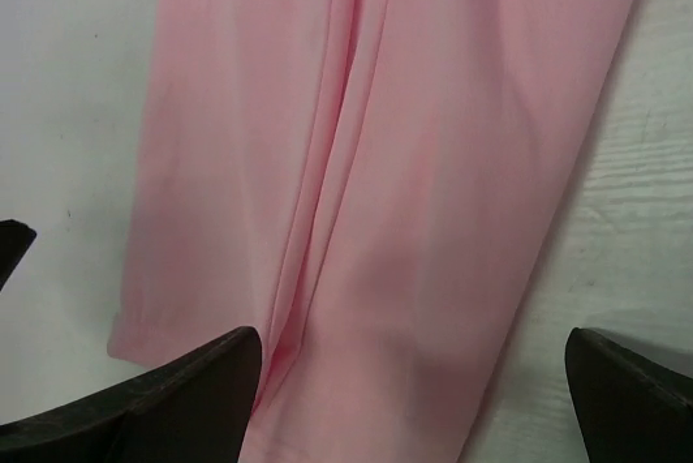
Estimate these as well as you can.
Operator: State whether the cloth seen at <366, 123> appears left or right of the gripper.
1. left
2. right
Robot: 1.
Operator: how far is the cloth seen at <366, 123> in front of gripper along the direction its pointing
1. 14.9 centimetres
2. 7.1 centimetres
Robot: 2.
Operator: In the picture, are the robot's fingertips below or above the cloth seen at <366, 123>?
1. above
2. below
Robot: 2.
